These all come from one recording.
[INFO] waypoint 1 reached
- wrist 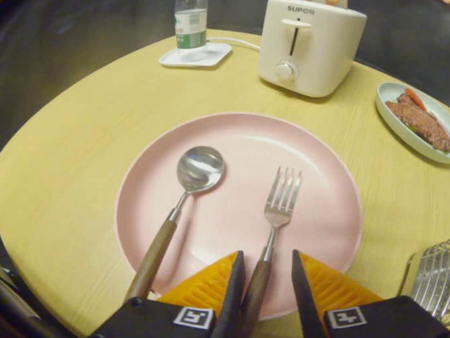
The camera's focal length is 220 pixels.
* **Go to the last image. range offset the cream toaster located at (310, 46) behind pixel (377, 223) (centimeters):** 5
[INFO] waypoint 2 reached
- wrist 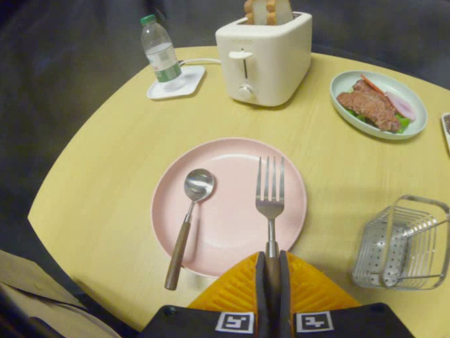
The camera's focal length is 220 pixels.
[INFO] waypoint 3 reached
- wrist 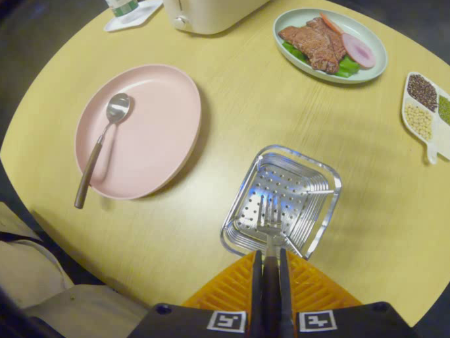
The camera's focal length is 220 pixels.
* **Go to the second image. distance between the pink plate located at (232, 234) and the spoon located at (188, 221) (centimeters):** 6
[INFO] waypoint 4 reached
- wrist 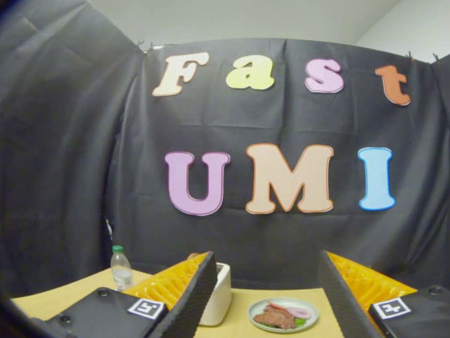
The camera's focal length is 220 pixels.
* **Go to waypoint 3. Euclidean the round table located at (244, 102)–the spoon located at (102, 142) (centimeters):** 23
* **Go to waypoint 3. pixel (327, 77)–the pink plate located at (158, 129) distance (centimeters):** 25
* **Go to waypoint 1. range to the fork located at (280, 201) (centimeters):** 19
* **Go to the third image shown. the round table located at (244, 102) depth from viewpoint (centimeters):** 29
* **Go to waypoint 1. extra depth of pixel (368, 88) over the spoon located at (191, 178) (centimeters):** 13
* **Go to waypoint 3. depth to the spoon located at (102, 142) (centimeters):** 29
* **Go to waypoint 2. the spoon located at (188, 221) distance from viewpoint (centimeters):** 26
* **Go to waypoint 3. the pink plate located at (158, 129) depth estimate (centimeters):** 30
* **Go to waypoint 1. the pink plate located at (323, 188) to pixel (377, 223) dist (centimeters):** 7
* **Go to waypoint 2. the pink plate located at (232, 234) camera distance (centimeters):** 27
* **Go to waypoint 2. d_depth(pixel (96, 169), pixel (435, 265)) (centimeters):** 26
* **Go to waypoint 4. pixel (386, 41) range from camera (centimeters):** 111
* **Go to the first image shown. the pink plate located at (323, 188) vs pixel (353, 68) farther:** pixel (353, 68)
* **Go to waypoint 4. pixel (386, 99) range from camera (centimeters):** 77
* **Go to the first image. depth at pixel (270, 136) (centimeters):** 23
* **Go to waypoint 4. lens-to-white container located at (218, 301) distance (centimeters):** 47
